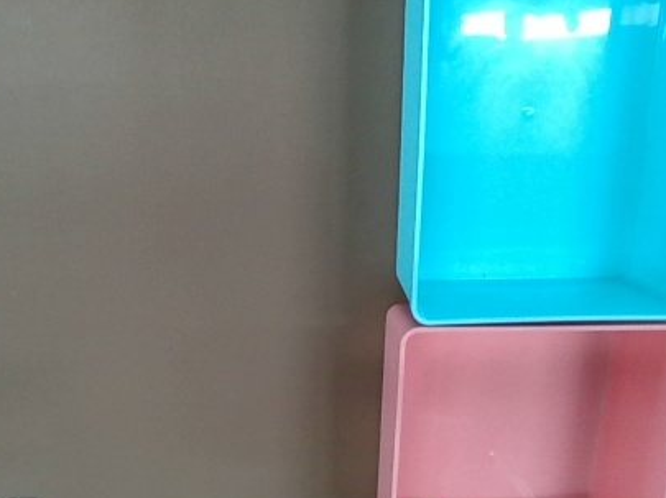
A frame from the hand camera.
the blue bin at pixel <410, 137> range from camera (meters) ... 0.521
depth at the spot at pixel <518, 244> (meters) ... 0.602
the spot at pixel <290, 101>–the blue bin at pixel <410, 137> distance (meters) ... 0.110
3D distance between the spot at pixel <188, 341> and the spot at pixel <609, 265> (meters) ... 0.398
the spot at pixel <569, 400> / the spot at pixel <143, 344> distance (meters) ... 0.415
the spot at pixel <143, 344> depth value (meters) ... 0.576
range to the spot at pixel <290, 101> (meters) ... 0.554
